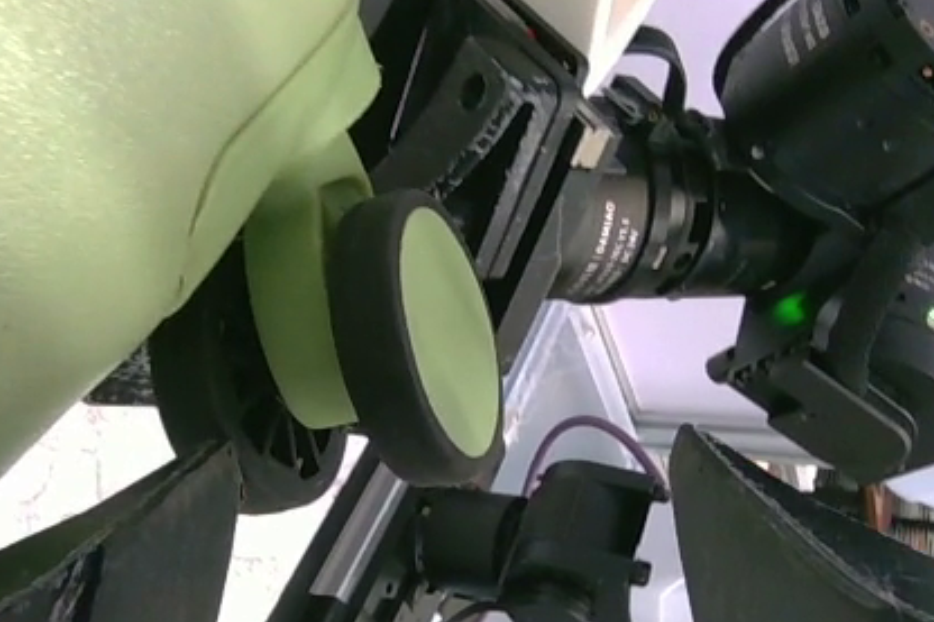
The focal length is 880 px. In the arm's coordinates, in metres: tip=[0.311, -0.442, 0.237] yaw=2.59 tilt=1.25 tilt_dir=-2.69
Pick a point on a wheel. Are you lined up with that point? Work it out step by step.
Wheel: pixel (414, 335)
Going straight down, the gripper lands at: (450, 448)
Error right in the picture ~ -0.015 m
Error up in the picture ~ 0.019 m
Picture right, in the arm's axes = (cos(yaw), sin(yaw)) = (cos(2.59), sin(2.59)) = (-0.852, 0.524)
Picture up, in the arm's axes = (-sin(yaw), cos(yaw)) = (-0.524, -0.852)
Move = error right * picture right + error up * picture up = -0.015 * (-0.852, 0.524) + 0.019 * (-0.524, -0.852) = (0.003, -0.024) m
New position = tip + move = (0.311, -0.442) + (0.003, -0.024) = (0.314, -0.466) m
Length of the move = sqrt(0.003**2 + (-0.024)**2) = 0.024 m
Lined up (within 0.02 m)? 0.024 >= 0.02, so no
